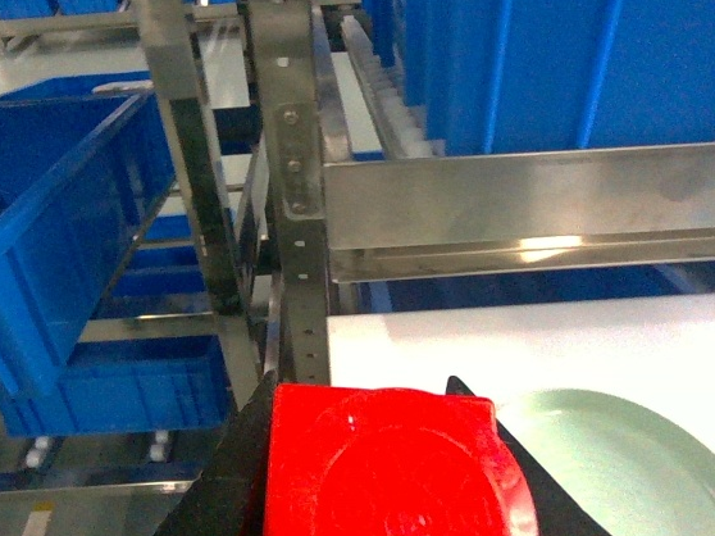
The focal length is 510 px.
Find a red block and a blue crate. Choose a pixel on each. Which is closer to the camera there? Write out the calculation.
Red block: at (391, 481), depth ≈ 6.4 cm
Blue crate: at (24, 199), depth ≈ 44.9 cm
Depths: 6.4 < 44.9
Closer to the camera: red block
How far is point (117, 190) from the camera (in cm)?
67.8
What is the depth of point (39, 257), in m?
0.46
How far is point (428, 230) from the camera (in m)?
0.37
